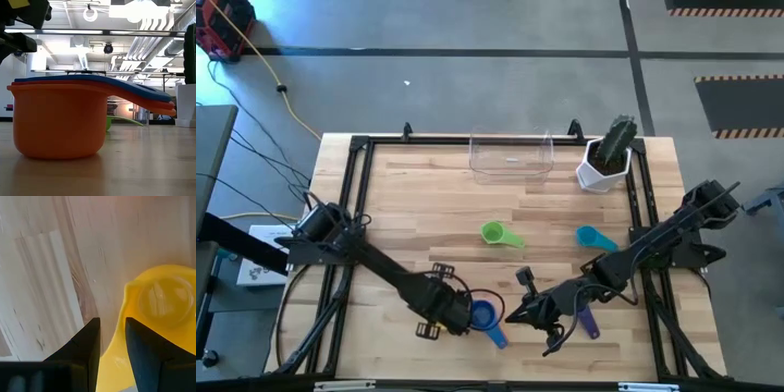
the yellow cup at pixel (179, 324) lateral position vs fingertips: 0.06 m to the right
the yellow cup at pixel (179, 324) depth from viewpoint: 0.14 m
